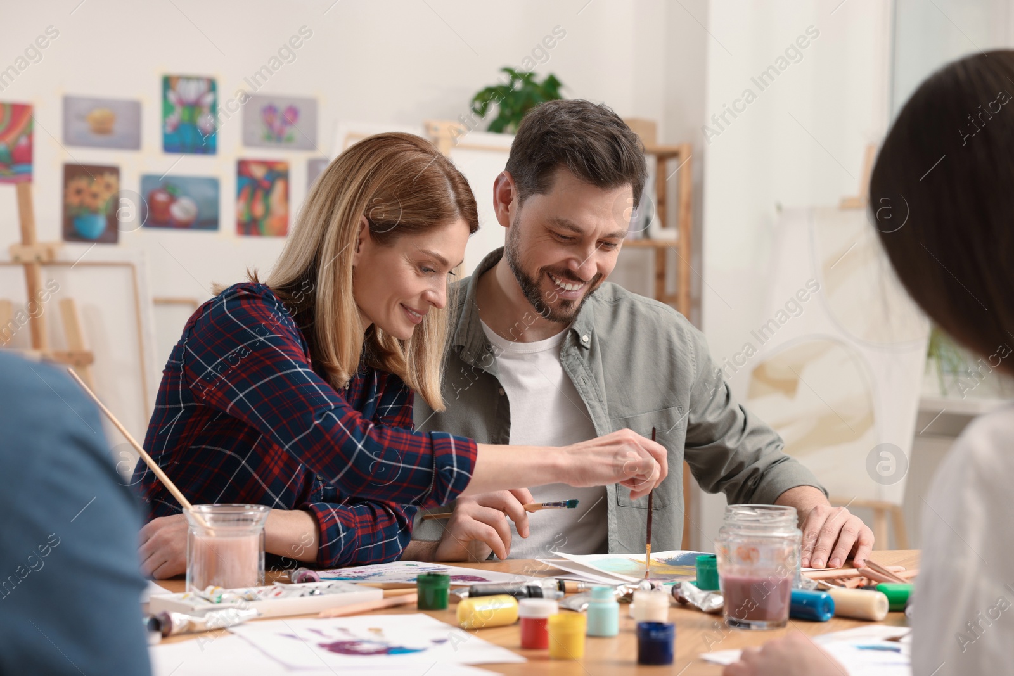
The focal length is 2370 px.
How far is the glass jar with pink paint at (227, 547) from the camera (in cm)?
268.9
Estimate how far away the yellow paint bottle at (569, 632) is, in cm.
250.1
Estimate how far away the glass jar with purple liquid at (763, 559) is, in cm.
262.7
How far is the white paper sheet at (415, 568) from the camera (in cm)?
286.5
